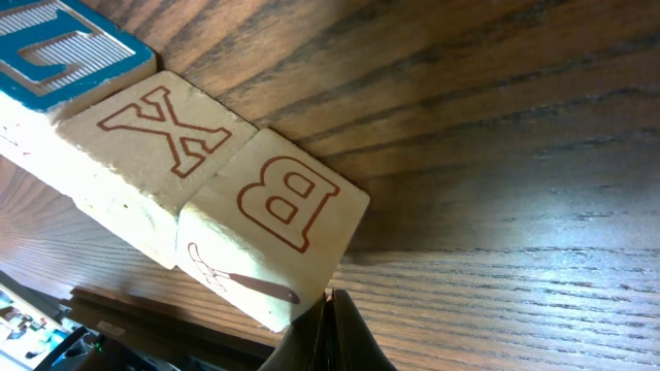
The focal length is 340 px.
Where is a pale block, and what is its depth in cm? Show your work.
Pixel: (269, 221)
Endpoints: (205, 185), (332, 271)
Apparent span = sqrt((332 - 205)^2 + (271 - 185)^2) = 153 px
Actual span: about 3.1 cm
Depth = focal length * actual span / apparent span = 340 * 3.1 / 153 = 6.9 cm
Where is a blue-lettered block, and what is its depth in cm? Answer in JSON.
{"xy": [72, 60], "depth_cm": 7.0}
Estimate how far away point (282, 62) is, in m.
0.068
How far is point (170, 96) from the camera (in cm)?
7.8
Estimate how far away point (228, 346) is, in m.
0.216
